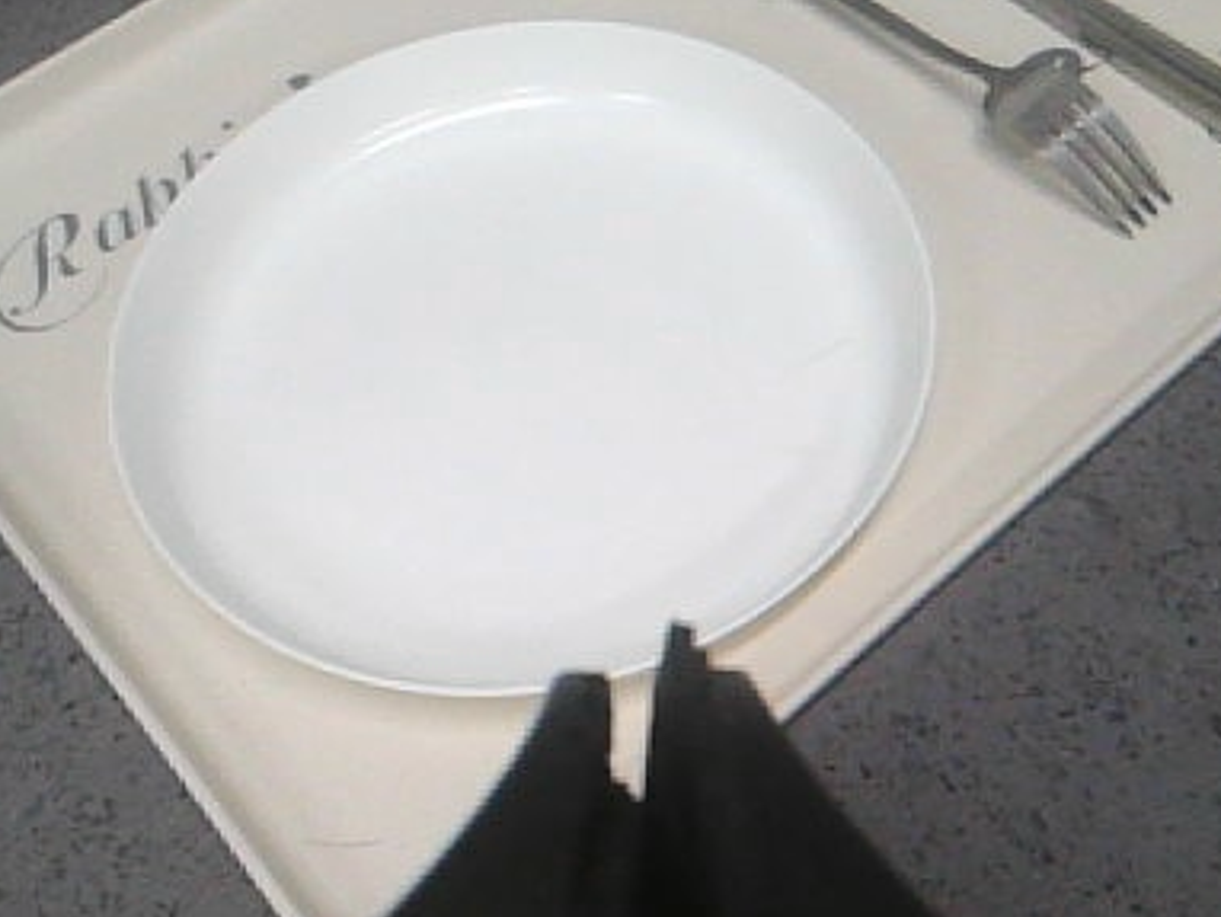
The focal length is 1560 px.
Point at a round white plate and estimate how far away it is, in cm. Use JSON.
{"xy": [522, 353], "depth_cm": 36.4}
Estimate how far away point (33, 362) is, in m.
0.375
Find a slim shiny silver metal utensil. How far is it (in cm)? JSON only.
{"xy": [1184, 78], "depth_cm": 39.4}
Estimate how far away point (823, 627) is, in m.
0.321
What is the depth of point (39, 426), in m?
0.365
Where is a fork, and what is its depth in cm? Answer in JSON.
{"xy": [1049, 119], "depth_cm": 38.5}
